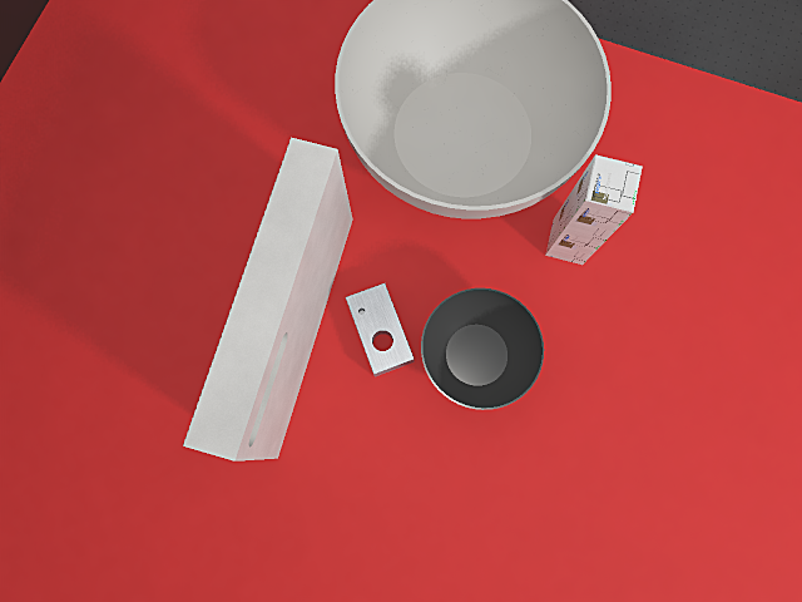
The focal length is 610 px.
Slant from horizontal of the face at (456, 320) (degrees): 49
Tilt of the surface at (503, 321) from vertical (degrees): 39
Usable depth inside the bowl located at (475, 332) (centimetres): 3.8
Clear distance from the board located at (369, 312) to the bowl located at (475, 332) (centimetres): 1.2
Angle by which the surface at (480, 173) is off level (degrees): 0
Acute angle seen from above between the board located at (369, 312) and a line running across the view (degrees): 69
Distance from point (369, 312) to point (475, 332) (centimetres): 9.3
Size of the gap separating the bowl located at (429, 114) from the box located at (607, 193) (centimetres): 0.5
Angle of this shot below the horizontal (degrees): 76
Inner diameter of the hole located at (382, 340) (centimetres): 1.8
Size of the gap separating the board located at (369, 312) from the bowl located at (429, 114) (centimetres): 6.9
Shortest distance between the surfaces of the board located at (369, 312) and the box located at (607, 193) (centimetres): 14.3
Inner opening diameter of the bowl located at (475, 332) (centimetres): 9.4
